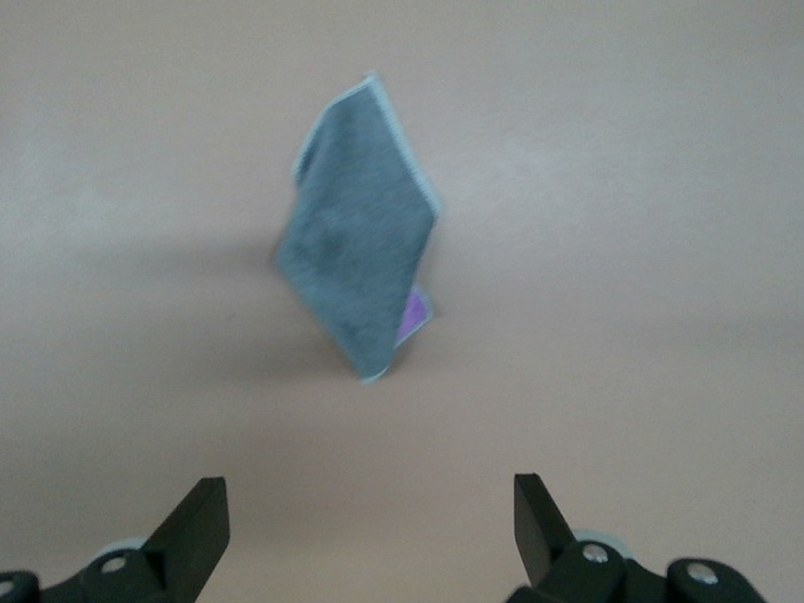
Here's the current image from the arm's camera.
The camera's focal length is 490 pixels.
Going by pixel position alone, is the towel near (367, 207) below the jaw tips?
No.

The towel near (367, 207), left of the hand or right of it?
To center on the towel, the arm must translate left.

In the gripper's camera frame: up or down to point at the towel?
In my own camera frame, to point at the towel I have to go up.

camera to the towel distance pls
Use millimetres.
The camera depth at the towel is 430 millimetres.

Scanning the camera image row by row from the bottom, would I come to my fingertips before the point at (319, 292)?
Yes.

